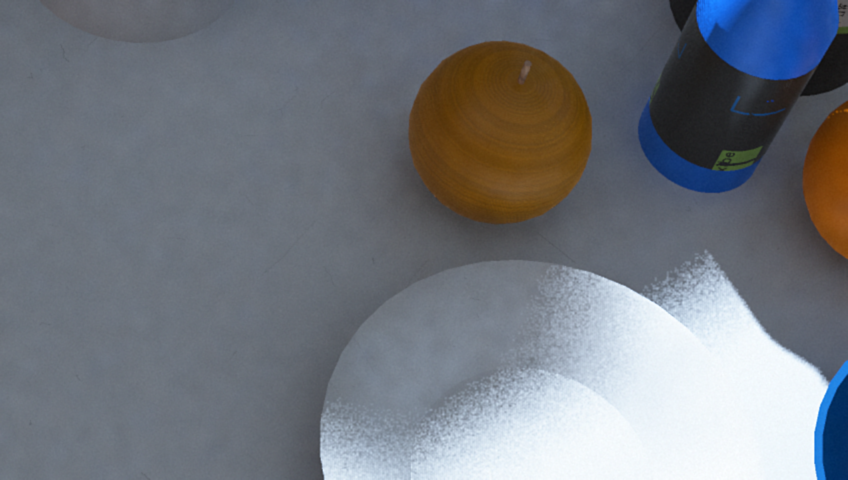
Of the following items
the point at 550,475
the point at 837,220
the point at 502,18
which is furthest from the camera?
the point at 502,18

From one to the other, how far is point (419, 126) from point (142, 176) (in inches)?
3.95

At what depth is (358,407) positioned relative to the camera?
2.130 ft

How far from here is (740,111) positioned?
0.706 m

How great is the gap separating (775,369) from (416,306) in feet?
0.450

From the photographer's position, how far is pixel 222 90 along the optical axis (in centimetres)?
72.9

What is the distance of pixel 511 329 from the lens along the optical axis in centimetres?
68.5

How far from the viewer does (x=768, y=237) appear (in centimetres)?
74.3

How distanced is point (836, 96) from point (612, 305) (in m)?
0.162

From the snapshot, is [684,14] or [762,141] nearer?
[762,141]

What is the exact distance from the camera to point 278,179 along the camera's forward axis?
0.712 m

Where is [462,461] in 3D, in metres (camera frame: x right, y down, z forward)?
(0.013, 0.074, 0.660)

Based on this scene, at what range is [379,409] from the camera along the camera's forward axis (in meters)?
0.655

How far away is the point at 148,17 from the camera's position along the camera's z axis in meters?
0.721

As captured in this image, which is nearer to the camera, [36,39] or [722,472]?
[722,472]

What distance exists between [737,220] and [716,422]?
0.101m

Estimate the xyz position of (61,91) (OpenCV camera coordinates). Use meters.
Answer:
(-0.131, -0.054, 0.714)

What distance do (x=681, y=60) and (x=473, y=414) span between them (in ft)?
0.497

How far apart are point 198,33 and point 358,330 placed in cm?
14.9

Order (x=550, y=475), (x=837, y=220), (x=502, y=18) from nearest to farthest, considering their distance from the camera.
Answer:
(x=550, y=475)
(x=837, y=220)
(x=502, y=18)

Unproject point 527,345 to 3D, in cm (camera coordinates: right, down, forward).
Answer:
(3.6, 3.7, 68.6)

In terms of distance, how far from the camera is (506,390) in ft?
2.226

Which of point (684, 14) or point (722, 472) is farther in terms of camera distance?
point (684, 14)
